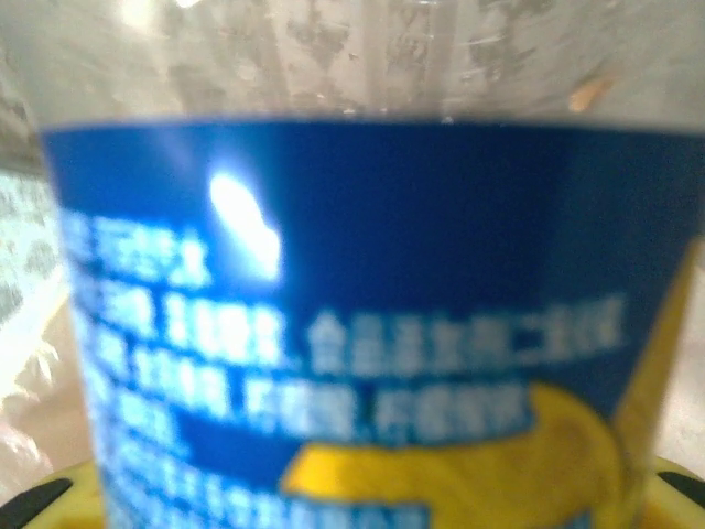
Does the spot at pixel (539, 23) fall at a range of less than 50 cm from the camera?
yes
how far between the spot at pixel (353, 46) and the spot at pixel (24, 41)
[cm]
34.0 cm
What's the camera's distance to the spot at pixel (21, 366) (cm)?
15.1 cm
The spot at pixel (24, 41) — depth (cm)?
42.0 cm
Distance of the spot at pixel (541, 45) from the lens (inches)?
11.5 in
